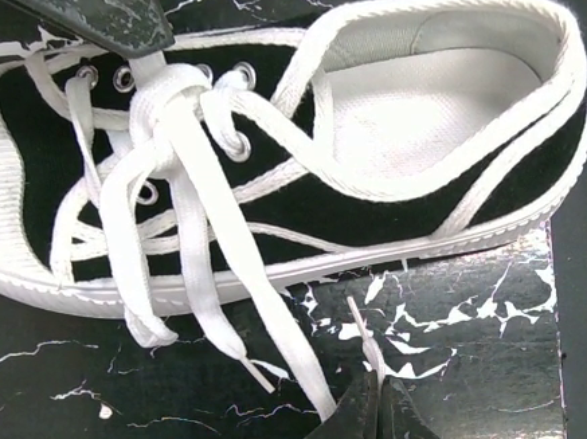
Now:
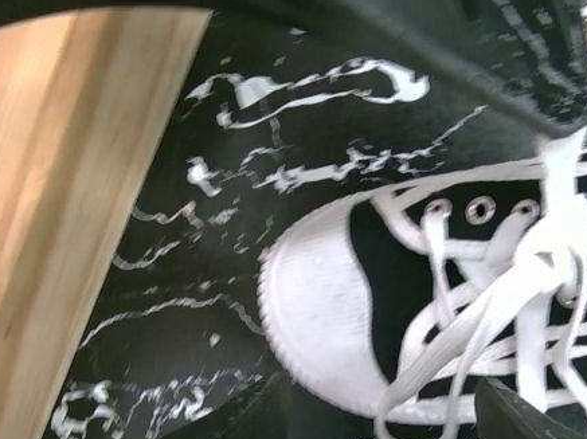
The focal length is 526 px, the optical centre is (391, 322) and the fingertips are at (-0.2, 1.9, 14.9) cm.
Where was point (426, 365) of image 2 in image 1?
[74, 240]
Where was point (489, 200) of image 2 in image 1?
[131, 70]
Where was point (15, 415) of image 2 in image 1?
out of view
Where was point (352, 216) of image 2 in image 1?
[1, 80]
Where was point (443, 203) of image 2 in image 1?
[90, 71]
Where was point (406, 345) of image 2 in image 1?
[59, 222]
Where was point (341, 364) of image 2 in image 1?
out of view
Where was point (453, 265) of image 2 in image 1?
[103, 136]
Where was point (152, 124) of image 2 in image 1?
out of view
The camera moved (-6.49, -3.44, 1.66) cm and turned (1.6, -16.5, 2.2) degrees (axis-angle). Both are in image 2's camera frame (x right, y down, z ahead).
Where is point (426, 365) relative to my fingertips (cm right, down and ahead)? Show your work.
Match in image 1: (74, 240)
Lens distortion: small
Corrected for the turn = (74, 240) rotated by (-1.6, 16.5, -2.2) degrees = (253, 272)
Disparity in x = 253 - 426 = -173 px
Pixels from centre = 253 - 391 = -138 px
Depth = (focal length · move right - pixels from centre · move ahead) / disparity = (526 · (-6.49) - (-138) · 1.66) / (-173) = (-3413.74 - (-229.08)) / (-173) = -3184.66 / (-173) = 18.4 cm
Right of the camera = (x - centre x) · depth / focal length = (426 - 391) · 18.4 / 526 = 1.2 cm
Down from the camera = (y - centre y) · depth / focal length = (365 - 322) · 18.4 / 526 = 1.5 cm
Offset = (right, down, depth) - fingertips = (1.2, 1.5, 18.4) - (-0.2, 1.9, 14.9) = (1.4, -0.4, 3.5) cm
Between the fingers? no
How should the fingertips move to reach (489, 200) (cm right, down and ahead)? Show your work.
Match in image 1: (131, 70)
Lens distortion: small
Corrected for the turn = (131, 70) rotated by (-1.6, 16.5, -2.2) degrees = (294, 116)
Disparity in x = 294 - 489 = -195 px
Pixels from centre = 294 - 391 = -97 px
Depth = (focal length · move right - pixels from centre · move ahead) / disparity = (526 · (-6.49) - (-97) · 1.66) / (-195) = (-3413.74 - (-161.02)) / (-195) = -3252.72 / (-195) = 16.7 cm
Right of the camera = (x - centre x) · depth / focal length = (489 - 391) · 16.7 / 526 = 3.1 cm
Down from the camera = (y - centre y) · depth / focal length = (200 - 322) · 16.7 / 526 = -3.9 cm
Offset = (right, down, depth) - fingertips = (3.1, -3.9, 16.7) - (-0.2, 1.9, 14.9) = (3.3, -5.8, 1.8) cm
Between the fingers? no
